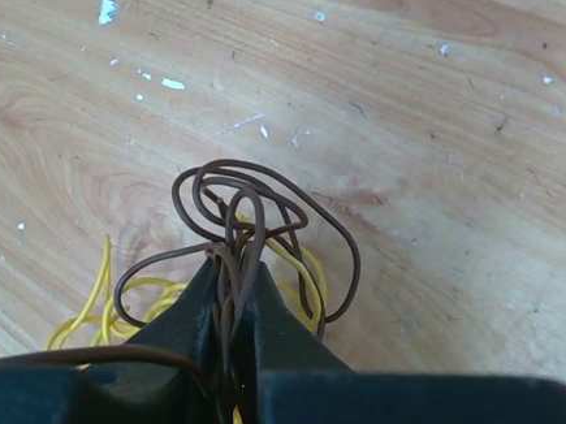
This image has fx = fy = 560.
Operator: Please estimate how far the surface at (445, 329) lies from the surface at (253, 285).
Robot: About 64 mm.
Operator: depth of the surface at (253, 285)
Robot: About 124 mm.
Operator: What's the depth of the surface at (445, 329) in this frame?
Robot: About 158 mm.
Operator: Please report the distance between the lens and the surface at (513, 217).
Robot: About 155 mm.
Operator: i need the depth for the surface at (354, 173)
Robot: About 169 mm.
